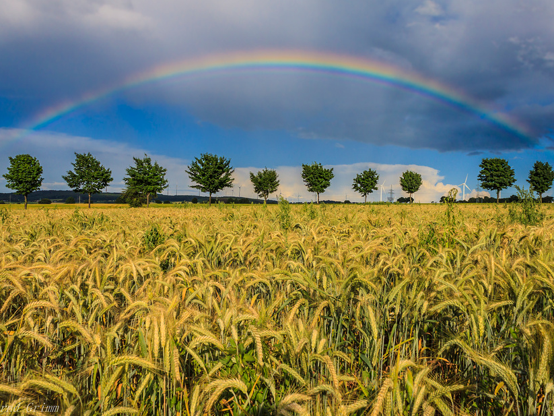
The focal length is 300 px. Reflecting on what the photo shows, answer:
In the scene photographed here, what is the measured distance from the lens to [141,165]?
213ft

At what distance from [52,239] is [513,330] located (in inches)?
239

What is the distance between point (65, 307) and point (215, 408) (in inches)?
62.7

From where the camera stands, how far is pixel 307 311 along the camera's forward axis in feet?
8.04

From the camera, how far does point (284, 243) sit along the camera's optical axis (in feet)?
14.4

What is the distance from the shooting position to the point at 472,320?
6.15 ft

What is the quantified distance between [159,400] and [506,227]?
23.6 ft

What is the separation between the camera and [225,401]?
178 cm

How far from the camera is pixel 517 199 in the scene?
889cm

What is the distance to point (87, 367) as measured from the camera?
1.81 meters

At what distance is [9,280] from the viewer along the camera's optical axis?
8.64 ft

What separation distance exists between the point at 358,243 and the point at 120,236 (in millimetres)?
4225

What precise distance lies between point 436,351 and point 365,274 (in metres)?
0.77

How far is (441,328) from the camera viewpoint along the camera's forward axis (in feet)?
7.45

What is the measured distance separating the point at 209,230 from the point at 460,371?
5.42 meters

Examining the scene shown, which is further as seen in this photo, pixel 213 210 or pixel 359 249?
pixel 213 210

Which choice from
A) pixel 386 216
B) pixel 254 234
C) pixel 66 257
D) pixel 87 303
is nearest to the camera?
pixel 87 303

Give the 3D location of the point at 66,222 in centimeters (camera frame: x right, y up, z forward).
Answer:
(-606, -42, 874)

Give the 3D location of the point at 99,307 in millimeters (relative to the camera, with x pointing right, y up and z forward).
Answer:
(-1384, -777, 2370)

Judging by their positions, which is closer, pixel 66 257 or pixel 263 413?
pixel 263 413

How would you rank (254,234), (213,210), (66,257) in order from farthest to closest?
(213,210) > (254,234) > (66,257)

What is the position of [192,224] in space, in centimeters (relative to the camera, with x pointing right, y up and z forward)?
(-211, -43, 758)
